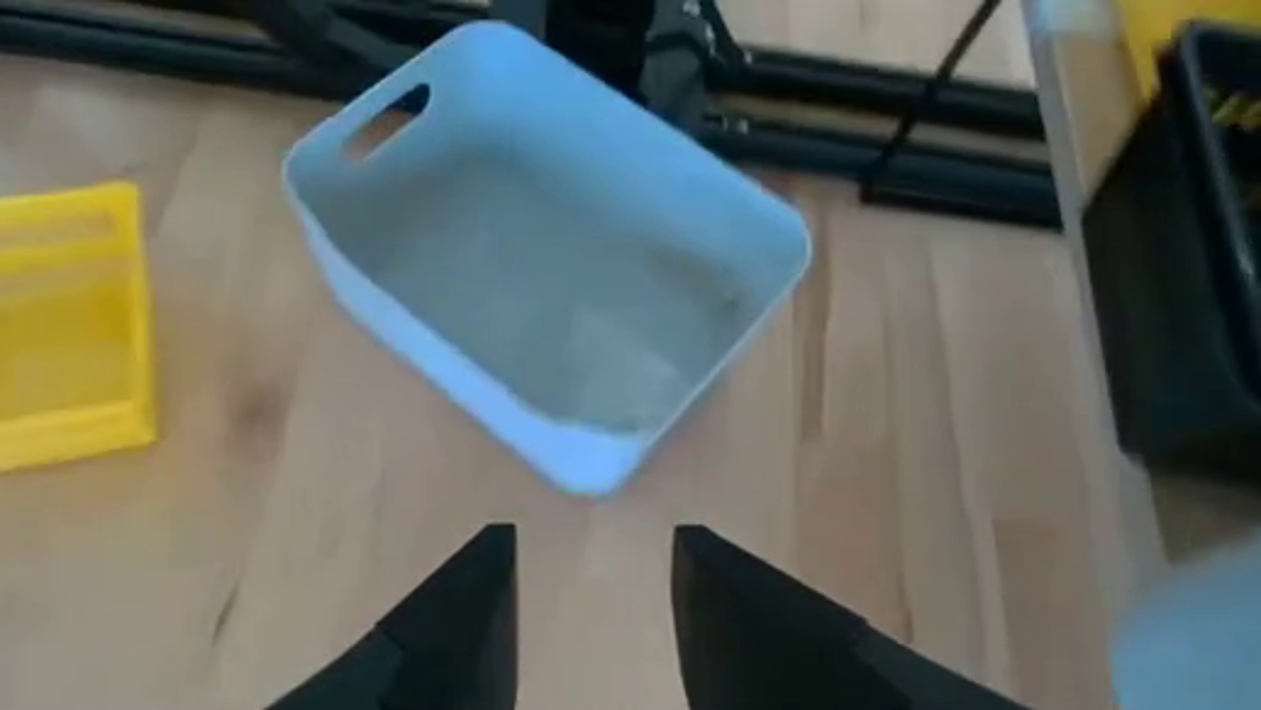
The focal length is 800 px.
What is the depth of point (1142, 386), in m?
0.218
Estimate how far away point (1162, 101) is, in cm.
21.8
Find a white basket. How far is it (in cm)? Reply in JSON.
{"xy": [552, 247], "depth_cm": 41.9}
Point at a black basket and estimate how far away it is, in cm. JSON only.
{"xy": [1196, 215], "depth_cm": 20.0}
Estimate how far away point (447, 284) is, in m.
0.407
